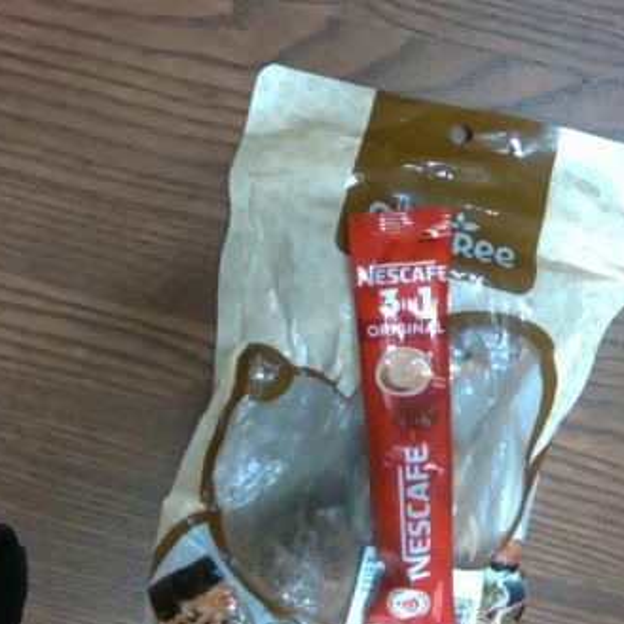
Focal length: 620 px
> Compared with panning left, does panning the camera right carry less or more chance of the snack pouch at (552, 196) blocking the middle of the view?
A: less B: more
B
> After a pan to centre the snack pouch that stops halfway, on which side of centre does the snack pouch remain, right or left?
A: right B: left
A
